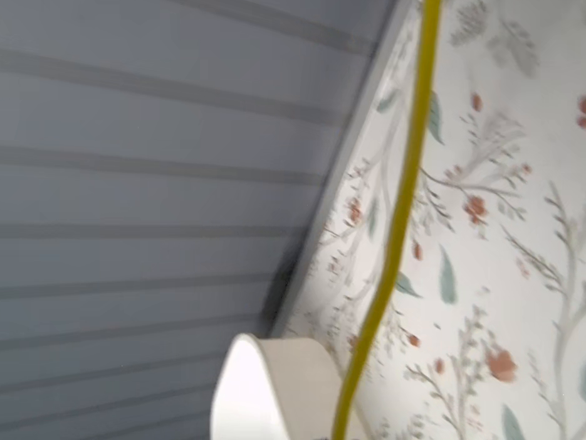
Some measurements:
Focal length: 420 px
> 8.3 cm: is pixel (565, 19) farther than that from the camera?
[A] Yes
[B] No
A
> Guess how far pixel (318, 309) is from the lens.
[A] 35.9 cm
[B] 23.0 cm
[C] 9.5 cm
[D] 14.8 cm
A
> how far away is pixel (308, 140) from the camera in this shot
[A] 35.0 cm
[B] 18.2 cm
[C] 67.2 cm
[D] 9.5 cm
A
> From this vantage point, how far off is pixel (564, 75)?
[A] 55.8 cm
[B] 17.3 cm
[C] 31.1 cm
B
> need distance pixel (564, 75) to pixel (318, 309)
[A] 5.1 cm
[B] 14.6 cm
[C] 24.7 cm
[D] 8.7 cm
C
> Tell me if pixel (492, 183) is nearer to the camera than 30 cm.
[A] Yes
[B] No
A
